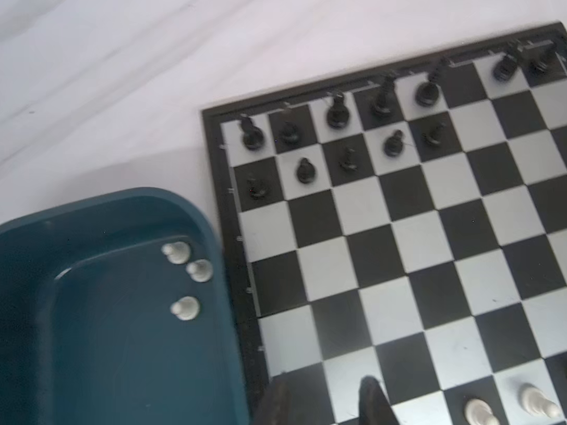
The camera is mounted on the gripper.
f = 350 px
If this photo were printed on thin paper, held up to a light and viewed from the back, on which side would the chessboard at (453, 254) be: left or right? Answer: Left.
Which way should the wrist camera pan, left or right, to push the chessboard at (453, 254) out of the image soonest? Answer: Left.
